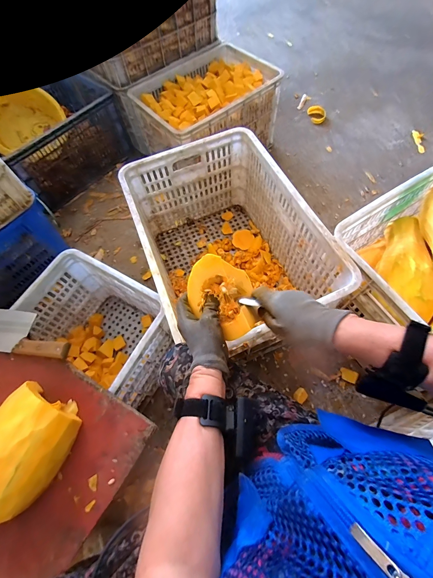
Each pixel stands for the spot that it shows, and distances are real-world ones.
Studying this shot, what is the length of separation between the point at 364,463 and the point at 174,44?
130.5 centimetres

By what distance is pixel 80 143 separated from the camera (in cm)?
98.5

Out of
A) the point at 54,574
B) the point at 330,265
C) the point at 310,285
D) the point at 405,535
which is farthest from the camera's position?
the point at 310,285

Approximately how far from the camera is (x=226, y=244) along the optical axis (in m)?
0.930

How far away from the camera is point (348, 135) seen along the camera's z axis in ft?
3.865

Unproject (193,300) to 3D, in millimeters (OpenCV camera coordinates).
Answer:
(-37, 18, 415)

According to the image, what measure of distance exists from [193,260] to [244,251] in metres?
0.185

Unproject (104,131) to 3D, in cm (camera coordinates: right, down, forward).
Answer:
(-44.6, -62.3, 102.2)

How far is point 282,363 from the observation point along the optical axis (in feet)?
2.525

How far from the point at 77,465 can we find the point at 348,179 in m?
1.253

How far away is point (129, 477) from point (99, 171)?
1.124m

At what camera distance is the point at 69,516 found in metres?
0.422

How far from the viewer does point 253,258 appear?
0.890 meters

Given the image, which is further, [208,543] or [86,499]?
[86,499]

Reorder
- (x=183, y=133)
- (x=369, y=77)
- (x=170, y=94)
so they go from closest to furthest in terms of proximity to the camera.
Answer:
(x=183, y=133)
(x=170, y=94)
(x=369, y=77)

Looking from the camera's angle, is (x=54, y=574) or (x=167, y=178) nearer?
(x=54, y=574)

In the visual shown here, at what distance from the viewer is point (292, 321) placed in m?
0.348

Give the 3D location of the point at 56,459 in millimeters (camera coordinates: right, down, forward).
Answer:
(-271, 288, 436)

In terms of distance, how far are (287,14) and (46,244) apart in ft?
6.847

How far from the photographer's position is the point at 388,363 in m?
0.286

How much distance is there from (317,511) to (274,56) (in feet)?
6.380

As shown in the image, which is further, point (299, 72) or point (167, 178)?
point (299, 72)

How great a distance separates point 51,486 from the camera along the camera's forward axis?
17.41 inches
